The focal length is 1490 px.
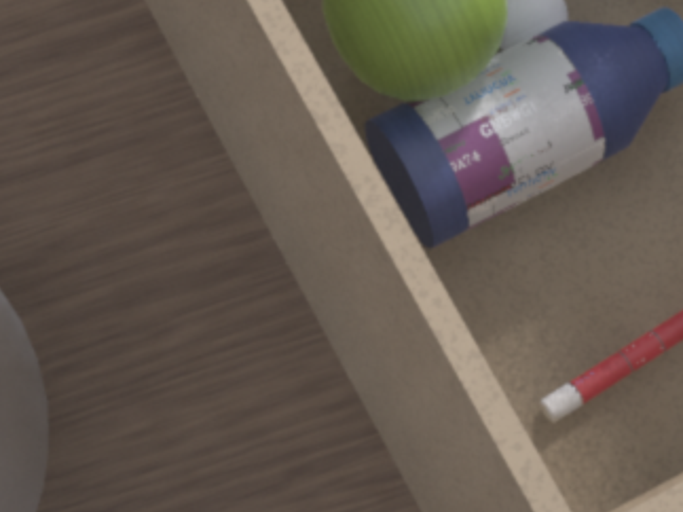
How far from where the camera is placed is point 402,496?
0.569 m

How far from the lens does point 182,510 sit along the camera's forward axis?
566 millimetres

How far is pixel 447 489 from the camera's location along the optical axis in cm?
47.1

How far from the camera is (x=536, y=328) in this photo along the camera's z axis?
0.583m

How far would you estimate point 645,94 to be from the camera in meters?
0.563

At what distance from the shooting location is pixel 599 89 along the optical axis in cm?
55.1

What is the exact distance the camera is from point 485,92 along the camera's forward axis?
55.0 cm

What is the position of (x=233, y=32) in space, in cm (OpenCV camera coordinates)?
(-3.1, -6.5, 43.1)

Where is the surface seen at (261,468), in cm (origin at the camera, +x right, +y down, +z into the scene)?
(-3.1, 8.2, 57.0)

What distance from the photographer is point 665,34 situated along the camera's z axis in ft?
1.864

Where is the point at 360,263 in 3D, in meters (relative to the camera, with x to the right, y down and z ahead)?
(0.005, 0.002, 0.416)

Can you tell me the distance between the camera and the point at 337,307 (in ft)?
1.677
